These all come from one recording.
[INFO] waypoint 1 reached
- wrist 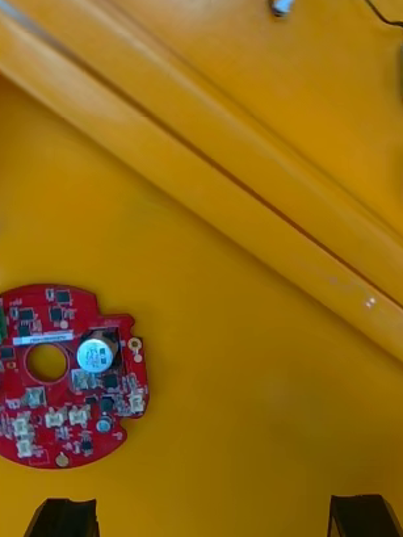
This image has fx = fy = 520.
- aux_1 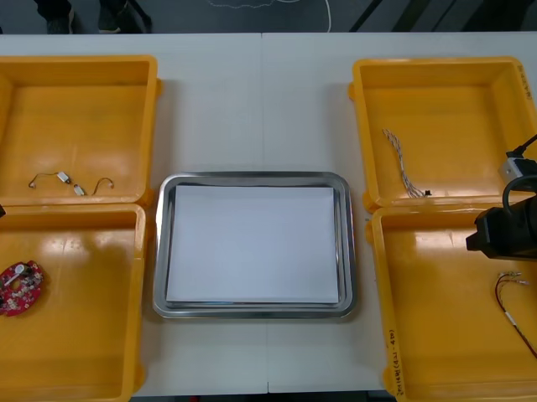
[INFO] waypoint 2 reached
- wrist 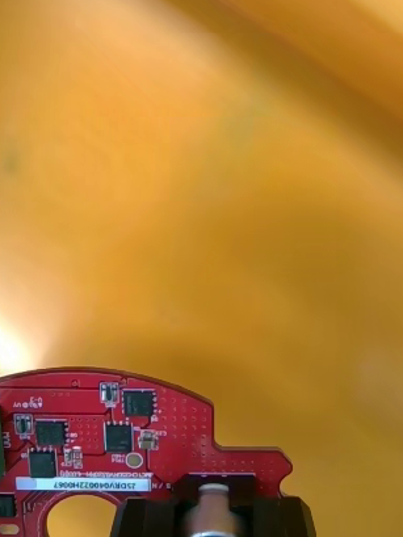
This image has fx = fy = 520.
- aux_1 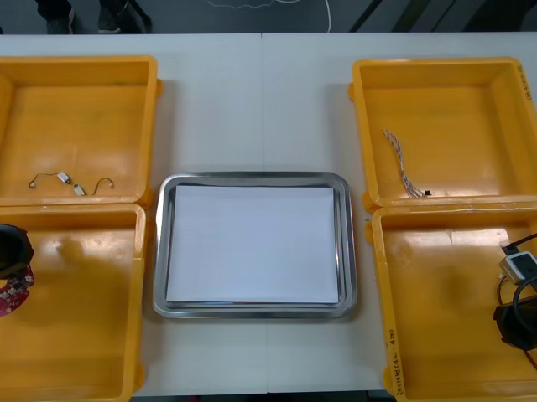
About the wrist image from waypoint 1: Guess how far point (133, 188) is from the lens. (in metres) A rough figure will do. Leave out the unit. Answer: 0.23
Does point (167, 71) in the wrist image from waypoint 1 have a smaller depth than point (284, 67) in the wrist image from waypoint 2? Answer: No.
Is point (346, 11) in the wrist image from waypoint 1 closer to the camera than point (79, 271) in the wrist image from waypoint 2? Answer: No.
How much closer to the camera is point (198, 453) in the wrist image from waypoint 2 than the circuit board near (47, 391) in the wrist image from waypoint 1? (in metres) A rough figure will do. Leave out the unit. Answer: 0.13
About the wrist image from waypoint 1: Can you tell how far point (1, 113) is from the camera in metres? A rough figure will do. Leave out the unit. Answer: 0.22
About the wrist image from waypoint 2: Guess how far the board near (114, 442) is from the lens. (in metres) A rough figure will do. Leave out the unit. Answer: 0.11
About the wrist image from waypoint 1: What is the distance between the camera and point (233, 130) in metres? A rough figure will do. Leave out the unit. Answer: 0.16
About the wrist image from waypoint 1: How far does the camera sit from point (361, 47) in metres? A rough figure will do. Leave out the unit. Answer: 0.21
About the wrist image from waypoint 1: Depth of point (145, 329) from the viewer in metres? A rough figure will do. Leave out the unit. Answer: 0.25
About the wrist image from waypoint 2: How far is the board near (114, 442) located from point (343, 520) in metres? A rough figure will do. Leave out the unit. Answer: 0.10
